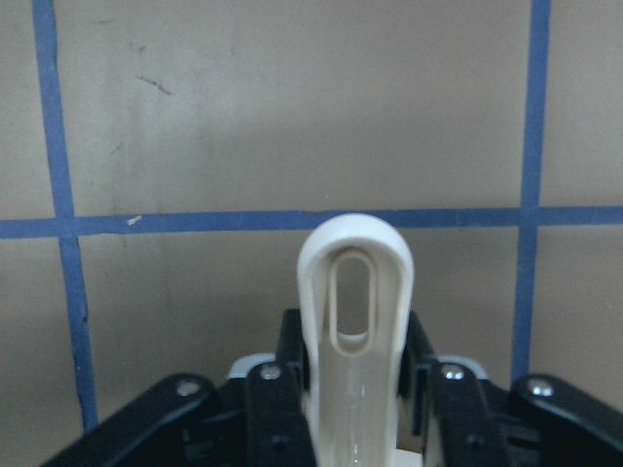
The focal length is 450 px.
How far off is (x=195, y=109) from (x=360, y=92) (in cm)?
8.3

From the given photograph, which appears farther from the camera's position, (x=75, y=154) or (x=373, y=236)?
(x=75, y=154)

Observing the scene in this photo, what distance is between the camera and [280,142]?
0.23 m

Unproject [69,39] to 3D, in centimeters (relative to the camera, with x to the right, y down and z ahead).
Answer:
(-12.1, -9.5, 22.0)

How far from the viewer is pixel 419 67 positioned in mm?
222

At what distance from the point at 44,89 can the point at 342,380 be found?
0.659ft

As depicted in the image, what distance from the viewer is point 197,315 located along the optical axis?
0.24 metres

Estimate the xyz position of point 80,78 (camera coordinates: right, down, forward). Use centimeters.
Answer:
(-11.7, -7.6, 22.2)

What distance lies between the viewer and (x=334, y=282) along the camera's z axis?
142mm

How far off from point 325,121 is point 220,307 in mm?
111

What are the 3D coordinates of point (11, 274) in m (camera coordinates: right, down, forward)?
(-0.160, 0.022, 0.235)

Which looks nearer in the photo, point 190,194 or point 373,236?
point 373,236

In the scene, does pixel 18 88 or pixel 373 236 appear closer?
pixel 373 236

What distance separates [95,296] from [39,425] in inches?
3.22

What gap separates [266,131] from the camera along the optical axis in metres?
0.23

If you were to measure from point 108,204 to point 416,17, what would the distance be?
180mm

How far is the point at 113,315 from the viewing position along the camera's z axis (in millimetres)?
238

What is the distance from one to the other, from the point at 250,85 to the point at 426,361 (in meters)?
0.16

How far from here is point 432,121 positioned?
0.739 feet

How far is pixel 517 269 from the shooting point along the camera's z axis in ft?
0.77

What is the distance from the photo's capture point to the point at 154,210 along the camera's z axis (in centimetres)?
23.1
